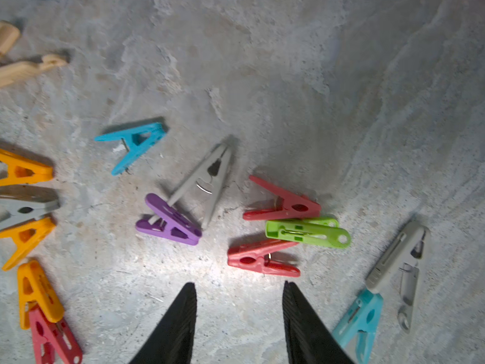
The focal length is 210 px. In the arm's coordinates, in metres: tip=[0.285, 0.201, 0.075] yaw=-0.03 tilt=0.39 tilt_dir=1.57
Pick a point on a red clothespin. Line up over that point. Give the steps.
Red clothespin: pixel (261, 259)
Where the gripper would land: (235, 236)
Gap right in the image ≈ 0.020 m
Gap up in the image ≈ -0.011 m
Image right, in the arm's axes = (cos(yaw), sin(yaw)) = (cos(-0.03), sin(-0.03)) = (1.000, -0.030)
Image up, in the arm's axes = (-sin(yaw), cos(yaw)) = (0.030, 1.000)
Move = gap right × image right + gap up × image up = 0.020 × (1.000, -0.030) + (-0.011) × (0.030, 1.000) = (0.020, -0.012) m
New position = tip + move = (0.285, 0.201) + (0.020, -0.012) = (0.305, 0.189) m
Length of the move = √(0.020² + (-0.012)²) = 0.023 m
Lined up already (within 0.02 m)? 0.023 ≥ 0.02, so no
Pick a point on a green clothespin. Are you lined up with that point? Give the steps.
Green clothespin: pixel (306, 232)
Where the gripper would land: (235, 236)
Gap right in the image ≈ 0.051 m
Gap up in the image ≈ 0.010 m
Image right, in the arm's axes = (cos(yaw), sin(yaw)) = (cos(-0.03), sin(-0.03)) = (1.000, -0.030)
Image up, in the arm's axes = (-sin(yaw), cos(yaw)) = (0.030, 1.000)
Move = gap right × image right + gap up × image up = 0.051 × (1.000, -0.030) + 0.010 × (0.030, 1.000) = (0.051, 0.008) m
New position = tip + move = (0.285, 0.201) + (0.051, 0.008) = (0.336, 0.209) m
Length of the move = √(0.051² + 0.008²) = 0.052 m
Lined up (within 0.02 m)? 0.052 ≥ 0.02, so no
